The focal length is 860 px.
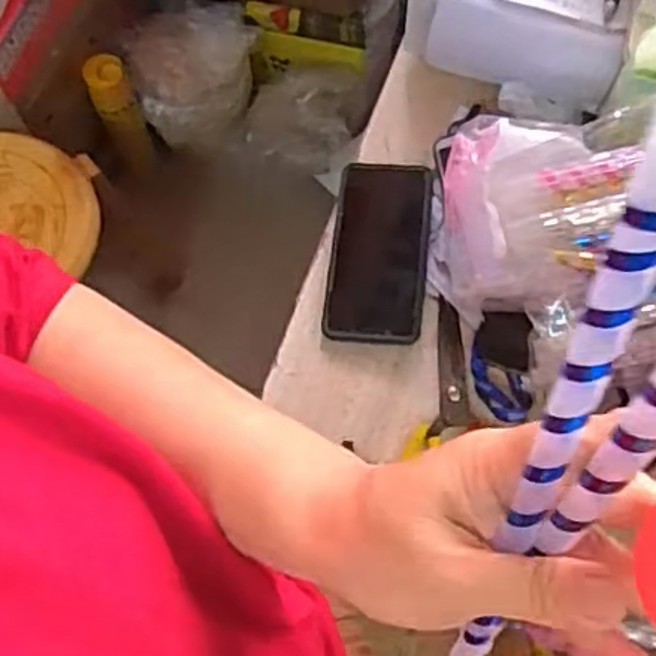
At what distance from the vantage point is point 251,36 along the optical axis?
1.437 meters

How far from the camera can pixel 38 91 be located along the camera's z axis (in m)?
1.259

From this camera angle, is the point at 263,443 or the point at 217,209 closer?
the point at 263,443

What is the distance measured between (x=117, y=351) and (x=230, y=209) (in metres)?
1.077

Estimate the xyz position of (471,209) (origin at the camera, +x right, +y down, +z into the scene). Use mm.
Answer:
(102, -84, 602)

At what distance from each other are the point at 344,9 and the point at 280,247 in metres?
0.400

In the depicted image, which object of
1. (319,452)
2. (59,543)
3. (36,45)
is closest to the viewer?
(59,543)

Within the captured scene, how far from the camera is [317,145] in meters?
1.448

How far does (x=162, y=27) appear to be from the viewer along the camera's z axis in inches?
57.62

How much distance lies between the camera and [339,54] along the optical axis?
143.7 centimetres

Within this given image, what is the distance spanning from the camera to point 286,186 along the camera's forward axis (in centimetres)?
144.6

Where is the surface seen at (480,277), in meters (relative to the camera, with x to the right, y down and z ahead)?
(0.105, -0.035, 0.584)

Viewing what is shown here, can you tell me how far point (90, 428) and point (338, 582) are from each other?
0.325 feet

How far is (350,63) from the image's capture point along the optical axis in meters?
1.434

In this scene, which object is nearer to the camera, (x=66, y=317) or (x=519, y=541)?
(x=519, y=541)

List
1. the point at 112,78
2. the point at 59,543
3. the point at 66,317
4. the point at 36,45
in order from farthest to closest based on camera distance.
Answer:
the point at 112,78 → the point at 36,45 → the point at 66,317 → the point at 59,543

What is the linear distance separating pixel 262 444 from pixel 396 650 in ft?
1.400

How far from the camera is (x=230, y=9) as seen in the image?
1.417 m

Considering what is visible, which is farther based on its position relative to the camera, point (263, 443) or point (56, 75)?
point (56, 75)

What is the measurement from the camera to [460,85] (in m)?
0.720

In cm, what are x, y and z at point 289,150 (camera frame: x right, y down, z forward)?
(-6.5, -30.0, 143.8)

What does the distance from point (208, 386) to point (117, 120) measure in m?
1.102

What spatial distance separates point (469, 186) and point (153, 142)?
96.7 centimetres
